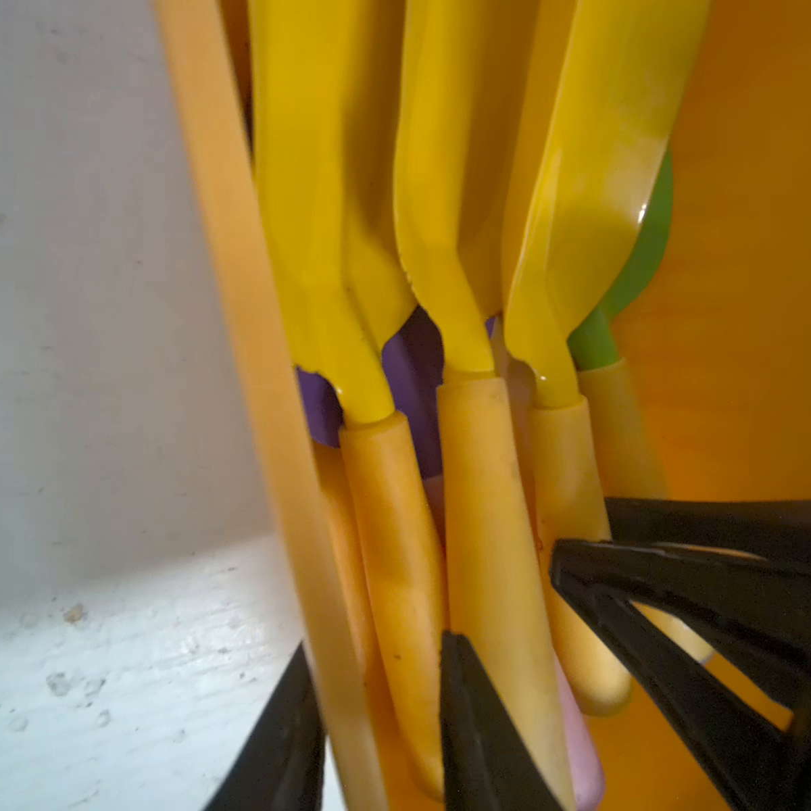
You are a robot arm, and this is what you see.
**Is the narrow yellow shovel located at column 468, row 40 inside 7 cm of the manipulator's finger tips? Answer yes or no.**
no

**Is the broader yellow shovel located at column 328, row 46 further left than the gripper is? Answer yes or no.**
yes

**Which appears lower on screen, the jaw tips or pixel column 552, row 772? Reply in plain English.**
Pixel column 552, row 772 is lower in the camera image.

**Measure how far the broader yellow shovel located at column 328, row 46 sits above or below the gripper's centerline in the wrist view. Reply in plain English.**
Go 10.6 cm up.

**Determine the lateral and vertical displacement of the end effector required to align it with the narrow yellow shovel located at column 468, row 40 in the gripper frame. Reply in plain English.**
Move 1.5 cm right and 10.8 cm up.

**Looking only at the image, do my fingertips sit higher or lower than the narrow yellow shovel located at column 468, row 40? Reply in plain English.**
The fingertips are lower in the image.

